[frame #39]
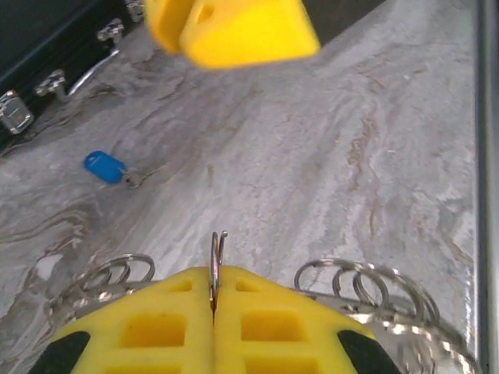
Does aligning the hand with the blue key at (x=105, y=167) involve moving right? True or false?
False.
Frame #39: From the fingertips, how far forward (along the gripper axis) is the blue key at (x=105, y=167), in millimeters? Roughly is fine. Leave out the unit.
241
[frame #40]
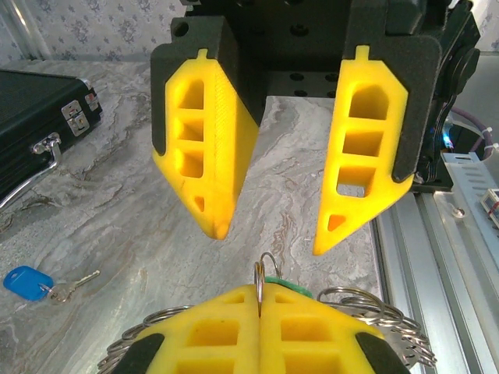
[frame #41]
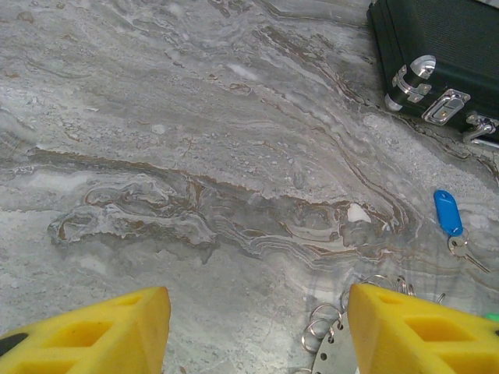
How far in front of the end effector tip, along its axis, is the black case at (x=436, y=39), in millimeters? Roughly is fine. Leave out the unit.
275
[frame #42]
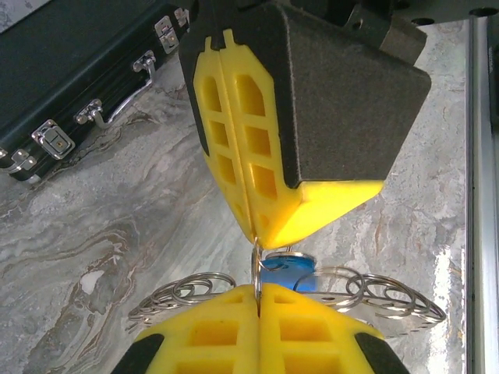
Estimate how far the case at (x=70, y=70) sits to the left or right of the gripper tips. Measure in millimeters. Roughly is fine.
left: 203
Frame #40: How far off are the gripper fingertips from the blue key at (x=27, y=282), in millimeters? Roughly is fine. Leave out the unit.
256
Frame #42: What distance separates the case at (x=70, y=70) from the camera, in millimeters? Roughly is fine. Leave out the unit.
329
